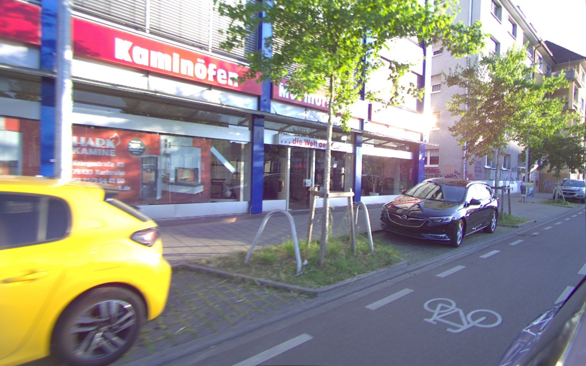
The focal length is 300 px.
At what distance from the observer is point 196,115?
9.82 m

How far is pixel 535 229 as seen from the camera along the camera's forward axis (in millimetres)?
9495

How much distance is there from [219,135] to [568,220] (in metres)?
13.5

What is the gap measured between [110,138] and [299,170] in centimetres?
940

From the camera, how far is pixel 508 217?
10999 millimetres

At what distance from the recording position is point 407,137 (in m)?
13.3

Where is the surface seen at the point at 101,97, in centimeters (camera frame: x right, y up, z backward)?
(-477, 201, -769)

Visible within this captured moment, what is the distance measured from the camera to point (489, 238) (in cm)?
787

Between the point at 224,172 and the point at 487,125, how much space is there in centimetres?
941

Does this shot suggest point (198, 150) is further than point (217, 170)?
No

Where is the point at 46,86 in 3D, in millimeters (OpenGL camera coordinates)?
(-4981, 1845, -6219)

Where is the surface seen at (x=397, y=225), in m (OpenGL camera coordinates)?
(2.55, -1.05, -7.13)

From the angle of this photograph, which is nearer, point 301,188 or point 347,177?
point 347,177

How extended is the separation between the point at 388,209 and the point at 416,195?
3.57ft

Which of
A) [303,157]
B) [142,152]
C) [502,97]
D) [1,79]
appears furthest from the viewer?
[303,157]

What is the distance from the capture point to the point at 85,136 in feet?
22.3

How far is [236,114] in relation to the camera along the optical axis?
9.86 meters

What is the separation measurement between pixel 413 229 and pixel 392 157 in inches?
430

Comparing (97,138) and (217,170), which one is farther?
(217,170)

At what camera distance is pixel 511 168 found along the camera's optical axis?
26.1m

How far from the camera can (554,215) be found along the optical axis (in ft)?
43.1

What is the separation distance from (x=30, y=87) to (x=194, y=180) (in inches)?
166

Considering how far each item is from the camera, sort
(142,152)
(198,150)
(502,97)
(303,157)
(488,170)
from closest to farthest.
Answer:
(142,152)
(198,150)
(502,97)
(303,157)
(488,170)
